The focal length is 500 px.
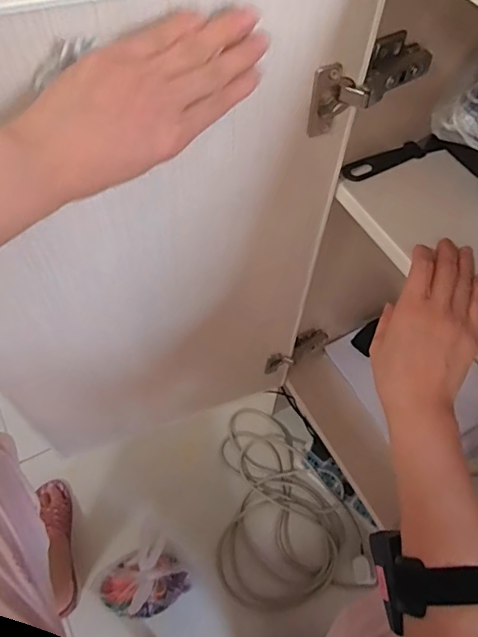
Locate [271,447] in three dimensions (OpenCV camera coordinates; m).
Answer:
(0.066, 0.260, 1.005)

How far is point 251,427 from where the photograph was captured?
1.026 metres

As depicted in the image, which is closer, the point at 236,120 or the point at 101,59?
the point at 101,59

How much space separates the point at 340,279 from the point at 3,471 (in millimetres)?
517

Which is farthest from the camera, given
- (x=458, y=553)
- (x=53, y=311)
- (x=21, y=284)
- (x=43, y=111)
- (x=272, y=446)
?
(x=272, y=446)

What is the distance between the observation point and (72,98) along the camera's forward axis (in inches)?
10.66

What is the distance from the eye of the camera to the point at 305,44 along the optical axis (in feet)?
1.133

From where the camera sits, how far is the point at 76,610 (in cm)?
84.9

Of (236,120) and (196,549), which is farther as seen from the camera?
(196,549)

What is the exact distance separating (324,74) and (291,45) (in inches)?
1.67

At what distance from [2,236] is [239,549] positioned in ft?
2.643

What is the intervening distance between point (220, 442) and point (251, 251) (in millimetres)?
586

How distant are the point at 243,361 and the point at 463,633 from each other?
479 mm

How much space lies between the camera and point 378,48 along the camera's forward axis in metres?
0.393

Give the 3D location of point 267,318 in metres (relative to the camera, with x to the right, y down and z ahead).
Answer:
(0.038, 0.000, 0.664)

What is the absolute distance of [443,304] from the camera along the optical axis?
39.3 cm

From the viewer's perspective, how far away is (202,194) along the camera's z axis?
43.7cm

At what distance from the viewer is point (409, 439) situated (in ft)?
1.214

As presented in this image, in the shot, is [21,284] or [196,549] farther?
[196,549]

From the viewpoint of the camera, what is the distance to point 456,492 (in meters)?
0.342

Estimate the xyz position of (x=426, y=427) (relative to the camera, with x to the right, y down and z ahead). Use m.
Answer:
(0.137, 0.080, 0.366)

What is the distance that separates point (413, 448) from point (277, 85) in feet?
0.928

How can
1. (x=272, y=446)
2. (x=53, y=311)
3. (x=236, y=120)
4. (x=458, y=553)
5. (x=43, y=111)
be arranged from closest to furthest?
1. (x=43, y=111)
2. (x=458, y=553)
3. (x=236, y=120)
4. (x=53, y=311)
5. (x=272, y=446)
